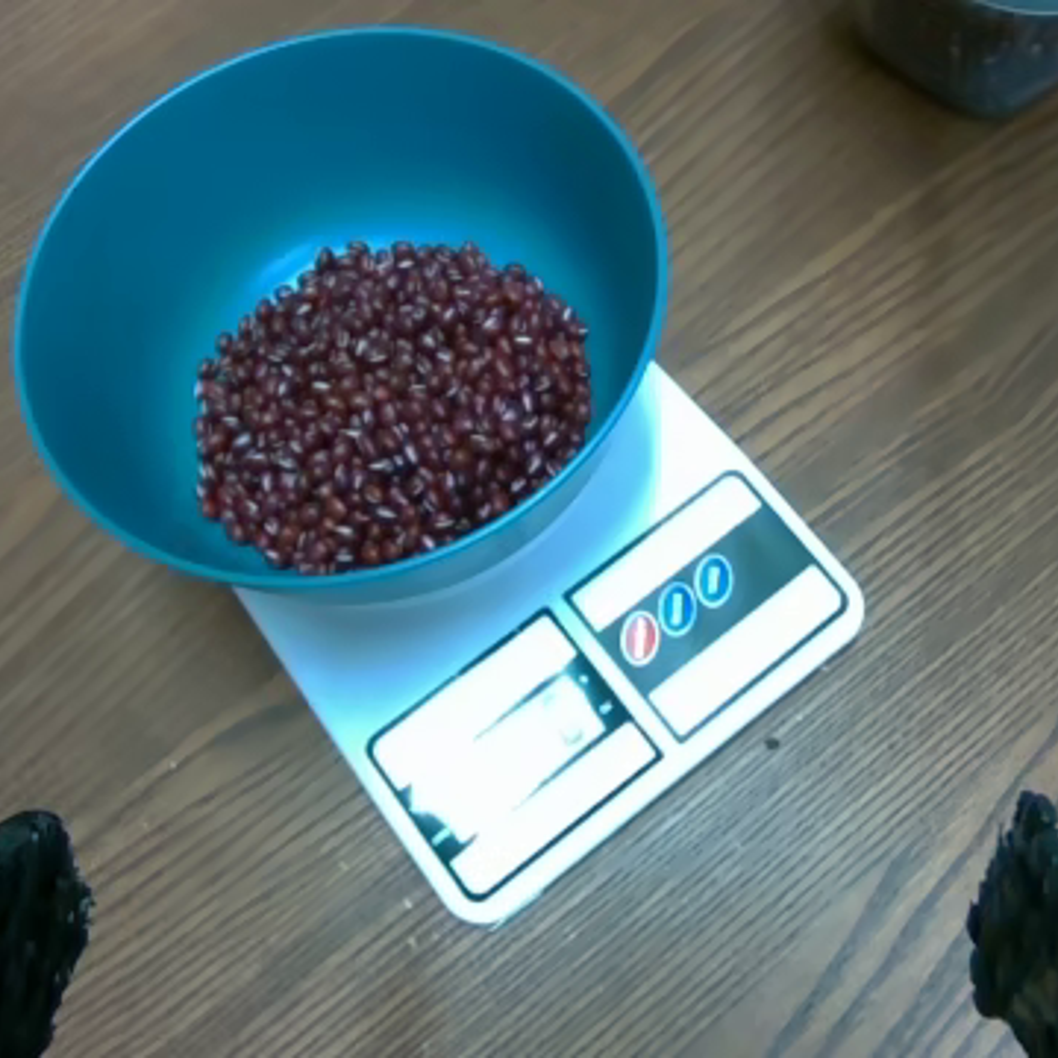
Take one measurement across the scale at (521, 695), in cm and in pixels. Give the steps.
Physical size ~ 15.2 cm
Opposite edges: (354, 768), (768, 483)
Apparent size = sqrt((768 - 354)**2 + (768 - 483)**2) = 503 px
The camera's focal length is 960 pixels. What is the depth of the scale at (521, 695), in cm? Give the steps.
Distance from the camera = focal length * physical size / apparent size = 960 * 15.2 / 503 = 29.0 cm
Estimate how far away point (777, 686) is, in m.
0.281
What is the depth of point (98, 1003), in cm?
27.5
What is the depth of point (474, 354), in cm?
28.2
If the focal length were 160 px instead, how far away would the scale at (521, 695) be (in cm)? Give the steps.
Distance from the camera = focal length * physical size / apparent size = 160 * 15.2 / 503 = 4.8 cm
